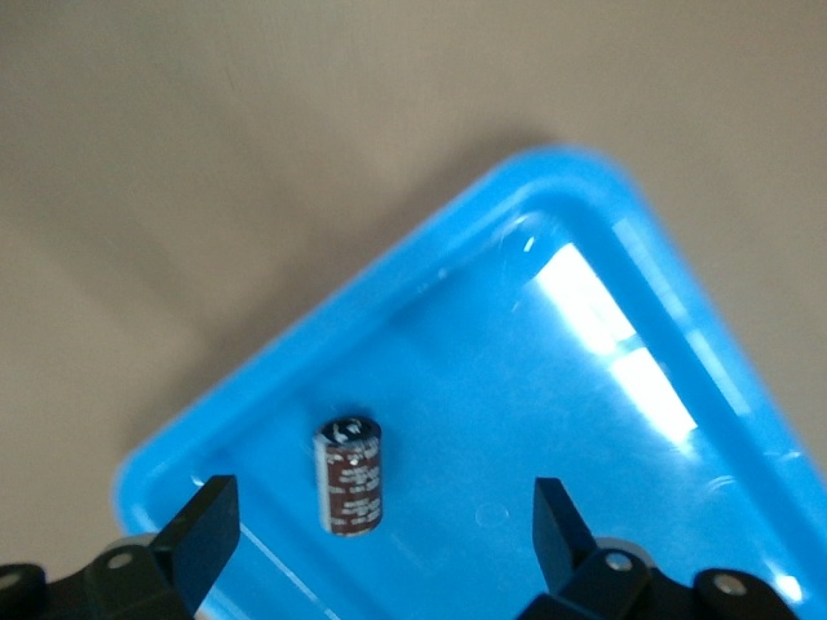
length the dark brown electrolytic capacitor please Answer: 0.052 m
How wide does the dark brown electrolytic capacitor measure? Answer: 0.028 m
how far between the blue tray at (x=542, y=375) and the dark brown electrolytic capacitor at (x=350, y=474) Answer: 0.094 m
